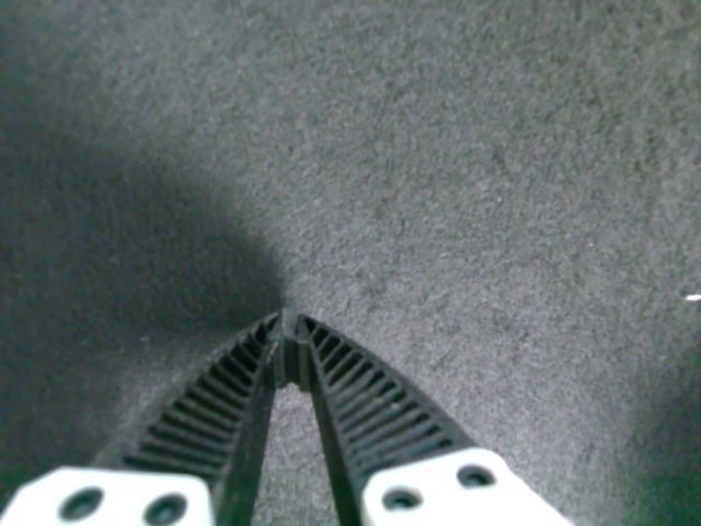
what is distance of point x=27, y=302 to the camera
Answer: 13.4 cm.
Which is further off, point x=690, y=379 or point x=137, y=364?
Answer: Point x=690, y=379.
What's the depth to point x=184, y=262?
Answer: 13.9 cm.
For this photo, is point x=343, y=373 or point x=406, y=156 closer to the camera?
Answer: Point x=343, y=373.
Say the depth of point x=360, y=57.
Answer: 14.3 cm.
Can you estimate how far point x=360, y=57 is from point x=343, y=373?
Answer: 9.0 cm.
